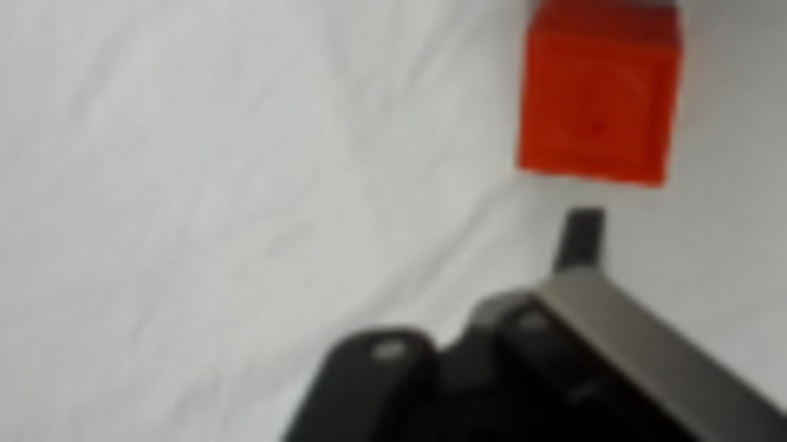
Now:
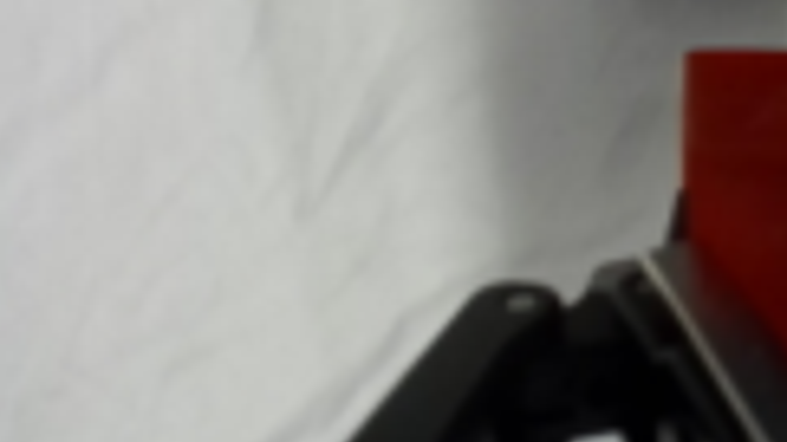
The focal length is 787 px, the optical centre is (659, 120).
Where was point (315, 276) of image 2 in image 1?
[402, 162]
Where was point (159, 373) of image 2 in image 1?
[265, 247]
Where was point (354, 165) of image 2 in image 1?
[436, 60]
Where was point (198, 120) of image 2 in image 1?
[293, 17]
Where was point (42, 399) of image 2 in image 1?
[163, 269]
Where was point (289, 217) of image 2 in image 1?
[378, 108]
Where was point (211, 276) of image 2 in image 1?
[309, 161]
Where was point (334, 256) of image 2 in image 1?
[420, 144]
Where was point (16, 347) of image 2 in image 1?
[138, 223]
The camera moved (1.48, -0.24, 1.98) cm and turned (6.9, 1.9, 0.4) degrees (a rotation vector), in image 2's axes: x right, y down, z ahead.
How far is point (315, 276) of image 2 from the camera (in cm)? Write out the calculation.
In image 1: (402, 162)
Lens distortion: small
Without the rotation = (402, 162) rotated by (-6.9, -1.9, -0.4) degrees = (370, 261)
Parallax in x = 370 - 315 = 55 px
Pixels from centre = 370 - 659 = -289 px
Depth = (focal length × move right - pixels from centre × move ahead) / parallax = (787 × 1.48 - (-289) × 1.98) / 55 = (1164.76 - (-572.22)) / 55 = 1736.98 / 55 = 31.6 cm
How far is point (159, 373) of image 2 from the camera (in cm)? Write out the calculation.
In image 1: (265, 247)
Lens distortion: small
Without the rotation = (265, 247) rotated by (-6.9, -1.9, -0.4) degrees = (221, 353)
Parallax in x = 221 - 159 = 62 px
Pixels from centre = 221 - 659 = -438 px
Depth = (focal length × move right - pixels from centre × move ahead) / parallax = (787 × 1.48 - (-438) × 1.98) / 62 = (1164.76 - (-867.24)) / 62 = 2032 / 62 = 32.8 cm
